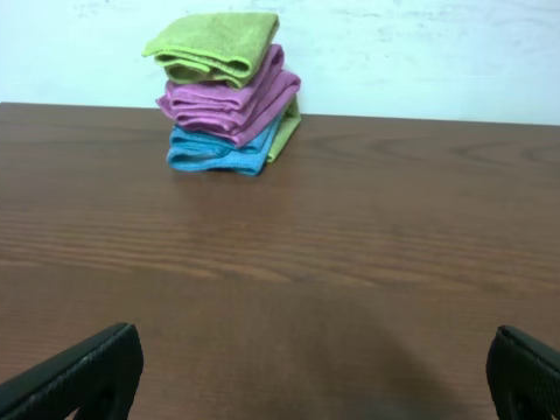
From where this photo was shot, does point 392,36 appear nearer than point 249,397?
No

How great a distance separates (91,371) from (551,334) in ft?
1.021

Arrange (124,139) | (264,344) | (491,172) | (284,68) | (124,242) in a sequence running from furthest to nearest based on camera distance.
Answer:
(284,68) > (124,139) > (491,172) > (124,242) > (264,344)

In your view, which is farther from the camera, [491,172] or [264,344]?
[491,172]

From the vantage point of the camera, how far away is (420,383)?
24.3 cm

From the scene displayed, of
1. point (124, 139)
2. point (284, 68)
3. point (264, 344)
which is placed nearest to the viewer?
point (264, 344)

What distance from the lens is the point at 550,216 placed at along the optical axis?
1.234ft

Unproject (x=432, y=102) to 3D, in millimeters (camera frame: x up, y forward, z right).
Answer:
(173, 589, 245)

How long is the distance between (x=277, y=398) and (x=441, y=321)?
0.136 metres

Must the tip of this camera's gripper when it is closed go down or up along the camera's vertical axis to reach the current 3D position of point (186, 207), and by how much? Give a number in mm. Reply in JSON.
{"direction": "up", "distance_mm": 37}

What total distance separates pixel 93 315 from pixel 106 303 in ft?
0.041

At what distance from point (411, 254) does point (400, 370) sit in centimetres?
11.8

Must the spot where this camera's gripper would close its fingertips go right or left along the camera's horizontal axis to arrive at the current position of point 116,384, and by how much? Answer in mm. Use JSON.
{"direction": "left", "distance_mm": 44}

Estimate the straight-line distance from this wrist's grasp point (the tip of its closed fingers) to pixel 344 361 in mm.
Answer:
183

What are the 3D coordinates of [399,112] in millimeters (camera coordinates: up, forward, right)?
(160, 608, 197)

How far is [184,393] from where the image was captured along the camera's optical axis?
0.247 meters

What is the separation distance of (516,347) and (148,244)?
0.333m

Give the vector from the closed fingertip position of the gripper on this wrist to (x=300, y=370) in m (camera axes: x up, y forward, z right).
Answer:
(-0.075, 0.161, 0.007)

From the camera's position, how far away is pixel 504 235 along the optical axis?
355 millimetres

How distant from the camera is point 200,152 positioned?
451 mm

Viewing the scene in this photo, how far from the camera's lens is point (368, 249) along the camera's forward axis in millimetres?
348

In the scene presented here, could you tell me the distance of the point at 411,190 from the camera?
16.59 inches

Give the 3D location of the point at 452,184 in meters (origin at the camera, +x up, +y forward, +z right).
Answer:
(0.030, 0.430, 0.203)

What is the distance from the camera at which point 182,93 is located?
427mm

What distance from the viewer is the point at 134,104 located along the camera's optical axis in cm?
65.8

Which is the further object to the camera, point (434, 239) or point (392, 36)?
point (392, 36)

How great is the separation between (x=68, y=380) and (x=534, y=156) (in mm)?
562
